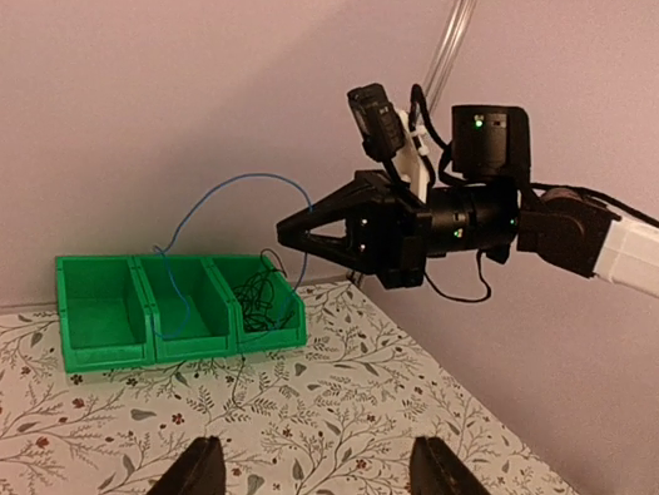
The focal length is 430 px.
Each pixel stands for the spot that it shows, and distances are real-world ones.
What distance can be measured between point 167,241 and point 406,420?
1.550ft

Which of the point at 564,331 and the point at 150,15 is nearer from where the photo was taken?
the point at 150,15

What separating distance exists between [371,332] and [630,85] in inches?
25.19

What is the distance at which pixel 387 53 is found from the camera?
2.345 feet

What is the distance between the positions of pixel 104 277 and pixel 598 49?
34.77 inches

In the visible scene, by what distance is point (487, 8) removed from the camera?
71.4cm

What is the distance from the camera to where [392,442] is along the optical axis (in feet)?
1.851

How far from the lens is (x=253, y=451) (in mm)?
478

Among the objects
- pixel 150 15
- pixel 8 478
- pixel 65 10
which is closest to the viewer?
pixel 8 478

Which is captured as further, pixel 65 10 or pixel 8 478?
pixel 65 10

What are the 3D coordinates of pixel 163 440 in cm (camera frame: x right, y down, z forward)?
(-19.4, 22.8, 44.3)

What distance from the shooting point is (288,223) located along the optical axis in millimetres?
321

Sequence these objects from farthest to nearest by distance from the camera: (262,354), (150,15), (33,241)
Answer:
1. (262,354)
2. (33,241)
3. (150,15)

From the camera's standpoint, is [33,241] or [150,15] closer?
[150,15]

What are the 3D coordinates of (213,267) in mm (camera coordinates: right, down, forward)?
(-184, 32, 663)

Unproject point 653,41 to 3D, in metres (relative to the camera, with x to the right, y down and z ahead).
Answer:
(0.526, -0.327, 0.497)

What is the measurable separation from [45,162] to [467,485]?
585 mm

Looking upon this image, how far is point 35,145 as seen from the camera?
1.473ft

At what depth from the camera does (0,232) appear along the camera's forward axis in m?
0.470

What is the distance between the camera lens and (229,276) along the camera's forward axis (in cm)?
72.0

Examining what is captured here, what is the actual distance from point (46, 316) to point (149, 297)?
17.5 centimetres

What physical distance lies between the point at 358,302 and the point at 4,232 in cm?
66.4

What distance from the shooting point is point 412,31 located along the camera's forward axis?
71.9 centimetres
